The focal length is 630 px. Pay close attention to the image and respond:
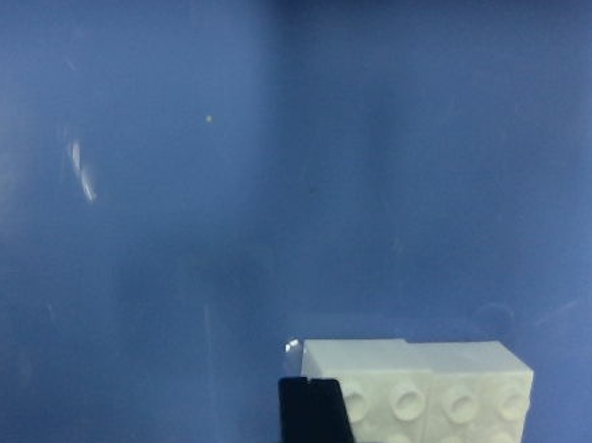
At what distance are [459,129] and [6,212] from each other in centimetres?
12.6

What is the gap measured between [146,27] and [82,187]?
1.75 inches

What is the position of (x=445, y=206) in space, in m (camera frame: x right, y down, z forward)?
(0.044, -0.005, 0.188)

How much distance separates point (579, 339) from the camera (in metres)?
0.214

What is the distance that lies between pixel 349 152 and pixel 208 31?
51 mm

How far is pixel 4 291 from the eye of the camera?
0.162m

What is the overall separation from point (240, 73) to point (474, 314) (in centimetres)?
10.5

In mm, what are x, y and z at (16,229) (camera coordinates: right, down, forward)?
(-72, 2, 159)

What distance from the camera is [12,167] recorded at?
0.154 meters

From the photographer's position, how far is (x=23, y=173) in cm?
15.5

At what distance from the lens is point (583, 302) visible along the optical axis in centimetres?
21.0

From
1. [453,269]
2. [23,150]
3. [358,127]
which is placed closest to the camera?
[23,150]

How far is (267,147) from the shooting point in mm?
170

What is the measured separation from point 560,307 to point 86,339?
0.148 meters

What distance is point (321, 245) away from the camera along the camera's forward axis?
0.182 metres

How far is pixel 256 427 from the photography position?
19.3 cm

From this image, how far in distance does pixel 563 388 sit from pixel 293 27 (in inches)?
5.90

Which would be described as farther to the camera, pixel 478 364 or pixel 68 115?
pixel 478 364

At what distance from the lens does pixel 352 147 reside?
0.176m

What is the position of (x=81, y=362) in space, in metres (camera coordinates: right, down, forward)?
(-0.060, 0.039, 0.173)

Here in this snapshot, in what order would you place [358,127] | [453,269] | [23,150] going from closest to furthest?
[23,150]
[358,127]
[453,269]

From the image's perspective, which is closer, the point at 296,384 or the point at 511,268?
the point at 296,384

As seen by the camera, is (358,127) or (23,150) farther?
(358,127)
